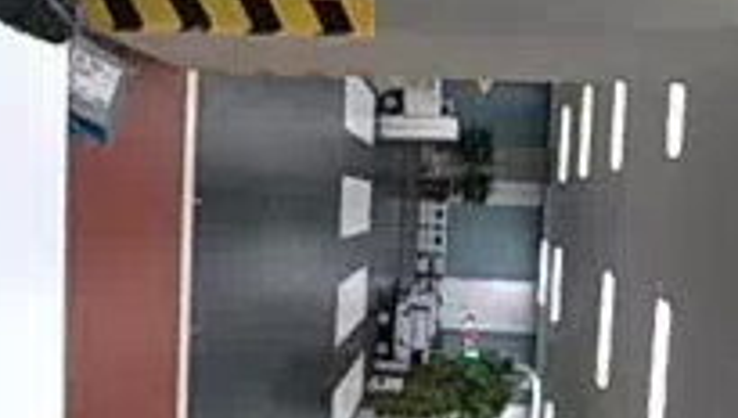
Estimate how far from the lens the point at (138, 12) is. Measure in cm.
212.2 centimetres.
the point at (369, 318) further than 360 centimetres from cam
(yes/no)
Yes.
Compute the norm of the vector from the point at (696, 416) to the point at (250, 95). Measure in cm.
362.4 centimetres.
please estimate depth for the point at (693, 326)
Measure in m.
5.409 metres.
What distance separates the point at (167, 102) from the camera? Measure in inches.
115.3 inches.
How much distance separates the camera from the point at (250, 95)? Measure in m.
4.022 metres.
